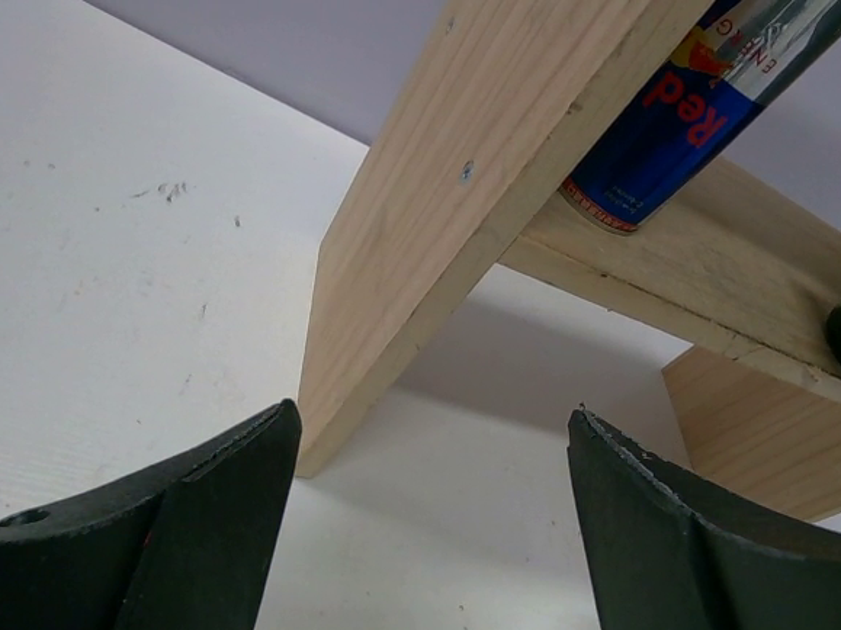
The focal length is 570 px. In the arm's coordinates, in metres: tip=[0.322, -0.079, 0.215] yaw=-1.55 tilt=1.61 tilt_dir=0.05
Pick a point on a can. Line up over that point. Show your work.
Can: at (748, 50)
Going straight down, the gripper lands at: (234, 618)
Error right in the image ≈ 0.057 m
Error up in the image ≈ 0.108 m
Image right, in the arm's axes = (cos(yaw), sin(yaw)) = (cos(-1.55), sin(-1.55)) = (0.021, -1.000)
Image up, in the arm's axes = (-sin(yaw), cos(yaw)) = (1.000, 0.021)
Move = error right · image right + error up · image up = 0.057 · (0.021, -1.000) + 0.108 · (1.000, 0.021) = (0.109, -0.055) m
Goal = tip + move = (0.322, -0.079) + (0.109, -0.055) = (0.431, -0.134) m
Length of the move = √(0.109² + (-0.055)²) = 0.122 m
Lined up already (within 0.02 m)? 0.122 ≥ 0.02, so no
